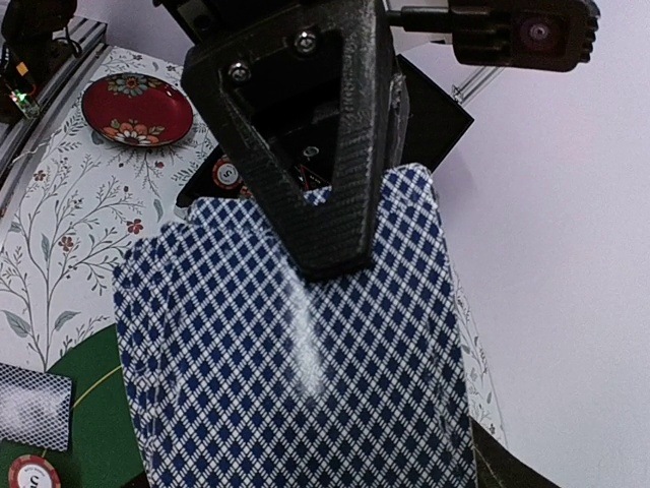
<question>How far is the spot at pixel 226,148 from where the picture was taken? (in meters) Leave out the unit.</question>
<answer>0.088</answer>
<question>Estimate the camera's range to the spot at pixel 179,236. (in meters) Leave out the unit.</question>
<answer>0.073</answer>
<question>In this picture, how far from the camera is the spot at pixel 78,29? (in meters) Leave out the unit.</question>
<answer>0.412</answer>
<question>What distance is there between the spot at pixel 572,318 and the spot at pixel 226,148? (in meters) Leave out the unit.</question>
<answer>0.561</answer>
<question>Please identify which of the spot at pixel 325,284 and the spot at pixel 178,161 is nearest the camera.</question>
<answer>spot at pixel 325,284</answer>
